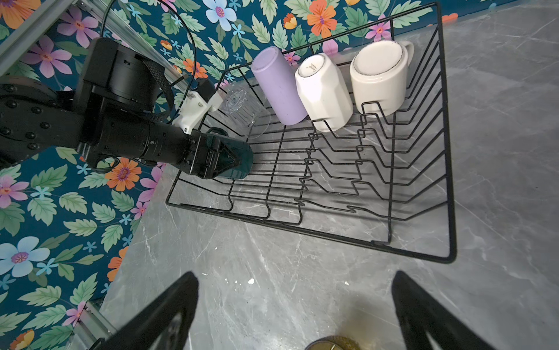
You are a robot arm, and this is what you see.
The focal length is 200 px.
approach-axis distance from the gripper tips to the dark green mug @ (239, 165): 29.5 centimetres
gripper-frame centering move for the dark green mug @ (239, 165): Left 10.2 centimetres and down 8.0 centimetres
